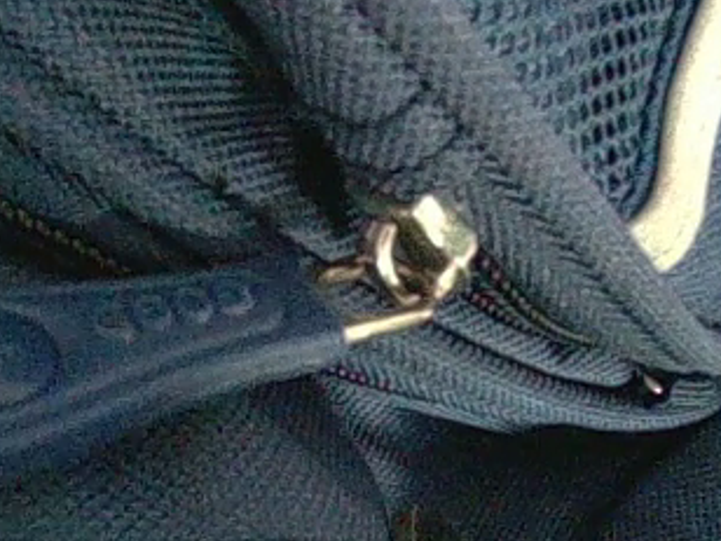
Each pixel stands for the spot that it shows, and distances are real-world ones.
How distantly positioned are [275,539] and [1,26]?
0.046m

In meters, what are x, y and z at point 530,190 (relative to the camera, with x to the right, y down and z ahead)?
(0.015, -0.007, 0.082)

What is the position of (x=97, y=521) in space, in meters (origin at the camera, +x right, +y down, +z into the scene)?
(-0.020, 0.019, 0.071)

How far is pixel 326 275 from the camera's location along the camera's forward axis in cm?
8.6

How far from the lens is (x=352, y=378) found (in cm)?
10.5

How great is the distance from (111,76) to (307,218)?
2.3cm

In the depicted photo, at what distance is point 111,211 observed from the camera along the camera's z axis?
3.31 inches

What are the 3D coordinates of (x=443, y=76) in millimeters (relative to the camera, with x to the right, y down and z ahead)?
(7, -15, 72)

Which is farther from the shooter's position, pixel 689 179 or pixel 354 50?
pixel 689 179

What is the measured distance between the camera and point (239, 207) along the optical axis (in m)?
0.084

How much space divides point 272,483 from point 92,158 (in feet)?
0.106

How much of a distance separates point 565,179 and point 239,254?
0.031 meters

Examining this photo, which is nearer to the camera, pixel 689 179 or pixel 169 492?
pixel 169 492

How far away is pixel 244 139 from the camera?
8.1cm

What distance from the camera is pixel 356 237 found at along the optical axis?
87 millimetres

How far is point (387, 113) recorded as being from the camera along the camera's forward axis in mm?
75

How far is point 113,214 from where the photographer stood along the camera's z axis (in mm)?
84

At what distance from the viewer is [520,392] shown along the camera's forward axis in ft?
0.358
